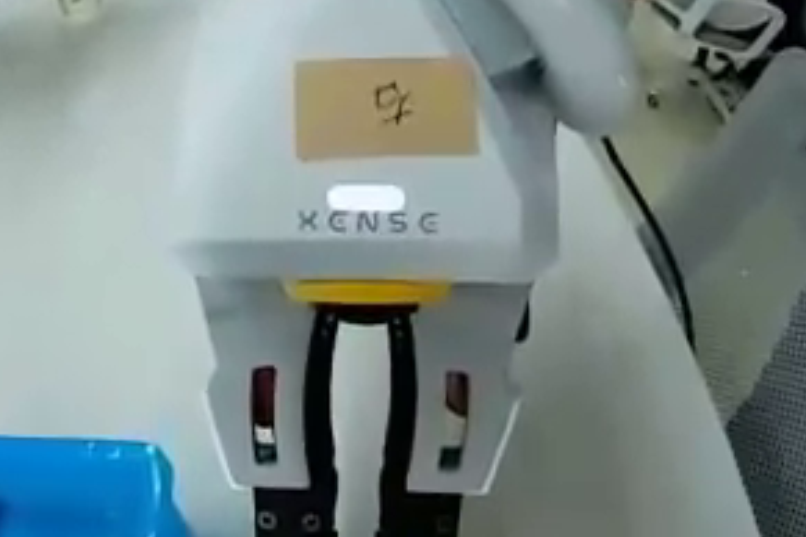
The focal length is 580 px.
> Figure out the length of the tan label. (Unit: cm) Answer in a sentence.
It's 2.5cm long.
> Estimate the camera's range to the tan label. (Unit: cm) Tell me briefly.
7.8cm, roughly.
